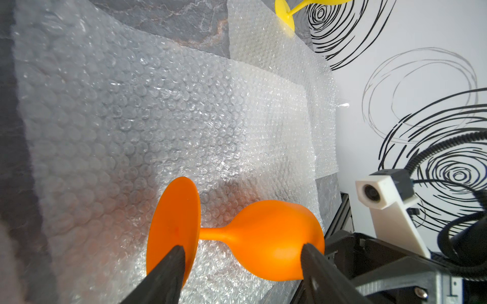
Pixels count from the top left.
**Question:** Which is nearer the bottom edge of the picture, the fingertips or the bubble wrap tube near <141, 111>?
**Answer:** The fingertips

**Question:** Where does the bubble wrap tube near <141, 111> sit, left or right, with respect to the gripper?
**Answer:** Left

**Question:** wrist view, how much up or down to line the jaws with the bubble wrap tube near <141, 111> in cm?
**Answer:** Up: 5.3 centimeters

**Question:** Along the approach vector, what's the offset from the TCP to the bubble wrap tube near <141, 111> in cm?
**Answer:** 7.7 centimeters

